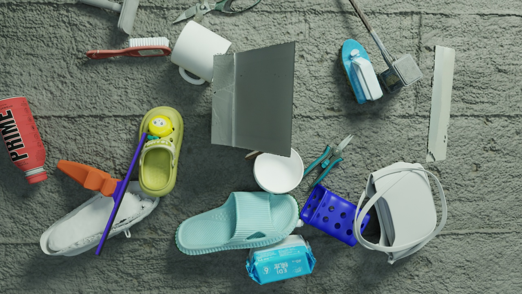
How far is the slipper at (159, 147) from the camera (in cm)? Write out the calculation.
Opposite edges: (161, 106), (160, 197)
True size across the line of sight ≈ 18.3 cm
Apparent size = √((161 − 160)² + (197 − 106)²) = 91 px
Focal length ≈ 370 px
Distance from the camera = focal length × true size / apparent size = 370 × 18.3 / 91 = 74.4 cm
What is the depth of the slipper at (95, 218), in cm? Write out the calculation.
Opposite edges: (39, 244), (159, 198)
True size across the line of sight ≈ 26.7 cm
Apparent size = √((159 − 39)² + (244 − 198)²) = 129 px
Distance from the camera = focal length × true size / apparent size = 370 × 26.7 / 129 = 76.6 cm
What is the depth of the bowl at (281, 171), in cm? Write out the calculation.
Opposite edges: (253, 170), (304, 170)
True size across the line of sight ≈ 10.9 cm
Apparent size = 304 − 253 = 51 px
Distance from the camera = focal length × true size / apparent size = 370 × 10.9 / 51 = 79.1 cm
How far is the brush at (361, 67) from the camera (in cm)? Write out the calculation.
Opposite edges: (347, 39), (371, 100)
True size across the line of sight ≈ 13.9 cm
Apparent size = √((371 − 347)² + (100 − 39)²) = 66 px
Distance from the camera = focal length × true size / apparent size = 370 × 13.9 / 66 = 77.9 cm
